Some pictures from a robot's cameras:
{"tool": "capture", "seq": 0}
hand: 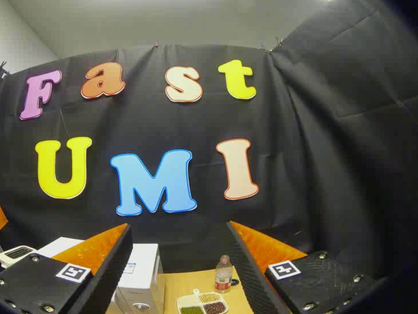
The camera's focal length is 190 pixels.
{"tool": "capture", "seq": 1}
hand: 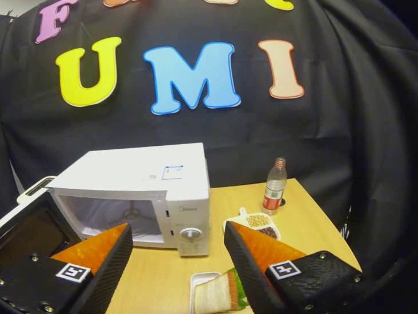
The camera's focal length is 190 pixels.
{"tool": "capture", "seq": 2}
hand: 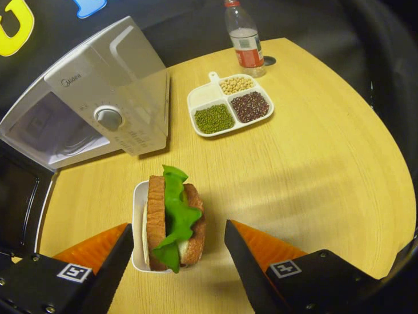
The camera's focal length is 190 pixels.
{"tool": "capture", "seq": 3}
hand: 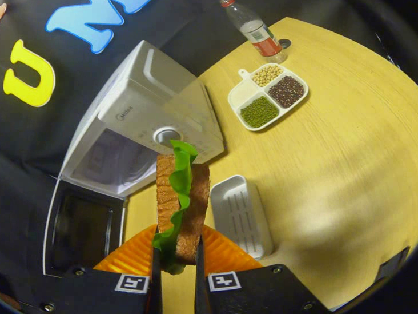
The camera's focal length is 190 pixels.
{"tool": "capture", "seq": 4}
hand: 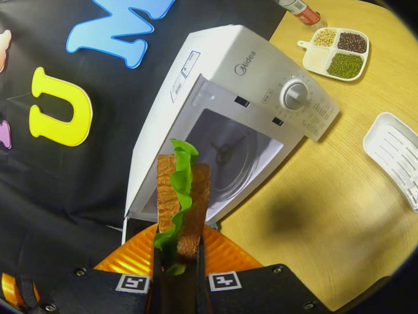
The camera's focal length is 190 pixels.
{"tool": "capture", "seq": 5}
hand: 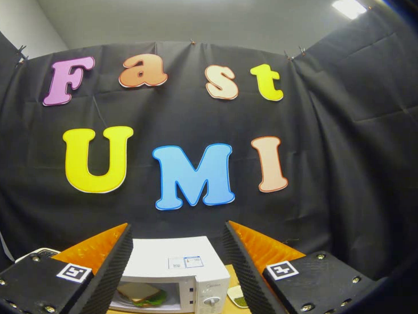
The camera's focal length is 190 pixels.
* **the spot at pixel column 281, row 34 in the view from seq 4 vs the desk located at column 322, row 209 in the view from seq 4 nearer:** the desk located at column 322, row 209 in the view from seq 4
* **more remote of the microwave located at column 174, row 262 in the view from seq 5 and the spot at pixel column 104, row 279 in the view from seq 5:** the microwave located at column 174, row 262 in the view from seq 5
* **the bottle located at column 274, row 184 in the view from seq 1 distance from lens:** 0.537 m
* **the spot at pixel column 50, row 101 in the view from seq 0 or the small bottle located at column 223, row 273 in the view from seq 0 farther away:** the spot at pixel column 50, row 101 in the view from seq 0
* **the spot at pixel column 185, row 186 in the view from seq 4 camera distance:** 0.109 m
